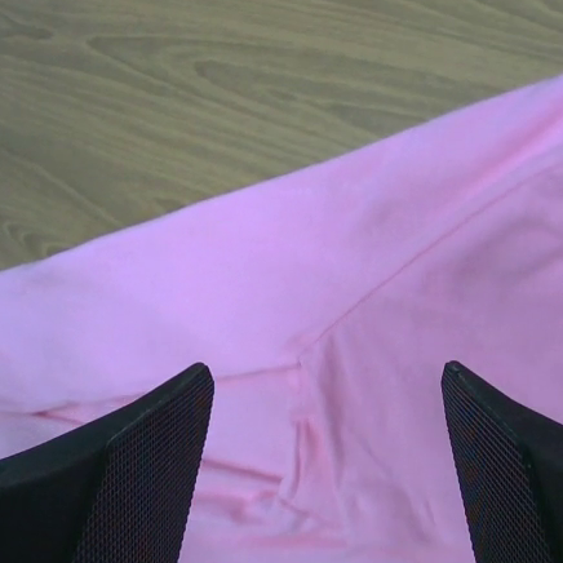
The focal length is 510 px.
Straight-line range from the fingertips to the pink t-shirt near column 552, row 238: 137 mm.
